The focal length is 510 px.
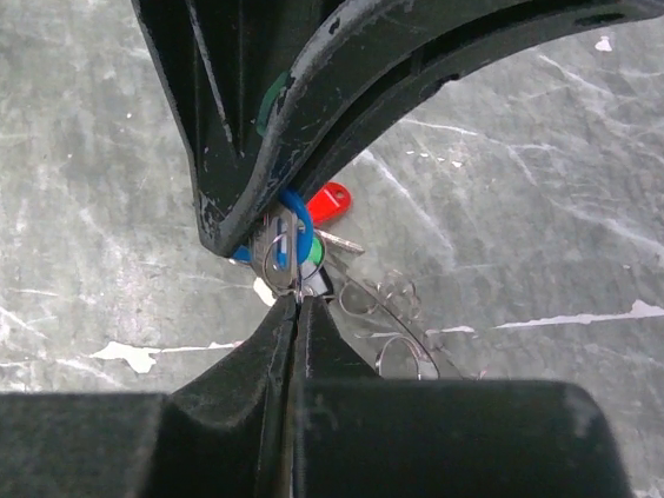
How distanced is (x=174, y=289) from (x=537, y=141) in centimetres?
24.0

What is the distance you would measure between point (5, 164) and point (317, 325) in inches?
11.39

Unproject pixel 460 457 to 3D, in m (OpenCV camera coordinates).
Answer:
(0.008, 0.013, 0.031)

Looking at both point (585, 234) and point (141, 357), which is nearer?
point (141, 357)

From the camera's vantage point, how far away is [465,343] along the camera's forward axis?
0.29 meters

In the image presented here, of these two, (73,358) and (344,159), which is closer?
(344,159)

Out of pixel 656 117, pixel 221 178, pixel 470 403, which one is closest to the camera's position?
pixel 470 403

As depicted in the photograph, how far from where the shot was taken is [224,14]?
11.0 centimetres

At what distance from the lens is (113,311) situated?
0.29 metres

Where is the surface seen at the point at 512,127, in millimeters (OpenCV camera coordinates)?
(114, -77, 324)

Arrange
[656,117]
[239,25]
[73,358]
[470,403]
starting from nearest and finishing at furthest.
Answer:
[470,403] < [239,25] < [73,358] < [656,117]

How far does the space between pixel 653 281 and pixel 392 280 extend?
15.3 centimetres

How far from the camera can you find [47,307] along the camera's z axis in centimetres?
29.0

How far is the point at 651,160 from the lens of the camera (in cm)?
32.0

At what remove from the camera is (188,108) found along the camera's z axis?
13.3 cm

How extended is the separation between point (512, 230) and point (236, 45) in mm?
235

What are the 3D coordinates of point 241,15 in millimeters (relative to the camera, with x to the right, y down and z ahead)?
(-20, -51, 112)

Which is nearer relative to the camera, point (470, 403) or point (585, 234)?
point (470, 403)

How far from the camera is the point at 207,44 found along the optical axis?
0.363 ft

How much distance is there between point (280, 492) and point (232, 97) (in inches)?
3.45

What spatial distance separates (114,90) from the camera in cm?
32.7

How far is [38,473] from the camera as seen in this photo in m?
0.03

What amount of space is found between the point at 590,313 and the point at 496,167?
0.333 feet
